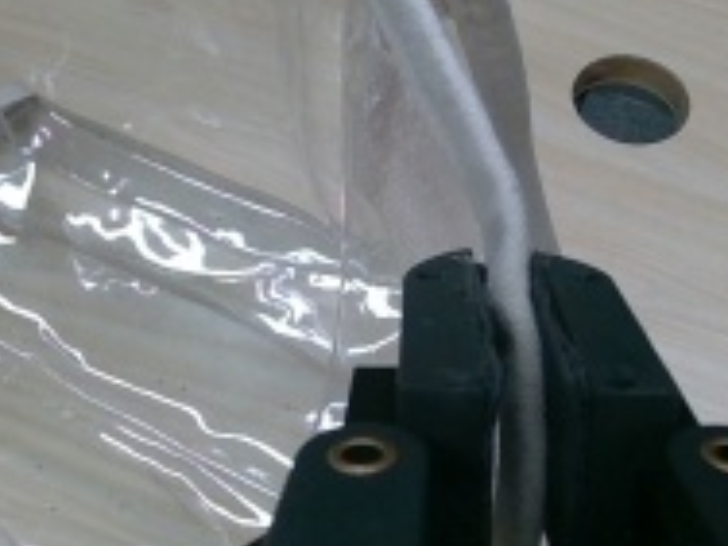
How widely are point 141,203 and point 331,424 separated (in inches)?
4.71

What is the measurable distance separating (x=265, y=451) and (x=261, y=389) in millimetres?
22

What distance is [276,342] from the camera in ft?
0.988

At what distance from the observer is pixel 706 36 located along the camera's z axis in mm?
365

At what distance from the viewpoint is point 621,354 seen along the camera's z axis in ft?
0.260

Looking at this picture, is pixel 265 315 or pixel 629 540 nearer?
pixel 629 540

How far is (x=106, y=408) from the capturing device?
0.293m

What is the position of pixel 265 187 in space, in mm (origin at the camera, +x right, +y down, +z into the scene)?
(-38, -33, 334)

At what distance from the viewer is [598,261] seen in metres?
0.310

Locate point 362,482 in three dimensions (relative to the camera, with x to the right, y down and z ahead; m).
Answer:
(0.000, 0.016, 0.066)

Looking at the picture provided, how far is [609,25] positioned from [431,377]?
13.16 inches

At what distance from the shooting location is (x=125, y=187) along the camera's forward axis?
1.111 feet

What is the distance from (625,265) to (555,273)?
0.739ft

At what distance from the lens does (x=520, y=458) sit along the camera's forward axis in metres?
0.086

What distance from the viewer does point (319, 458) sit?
7.0 centimetres

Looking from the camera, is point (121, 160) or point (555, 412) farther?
point (121, 160)

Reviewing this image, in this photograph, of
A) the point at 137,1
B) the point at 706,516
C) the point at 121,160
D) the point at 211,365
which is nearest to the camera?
the point at 706,516
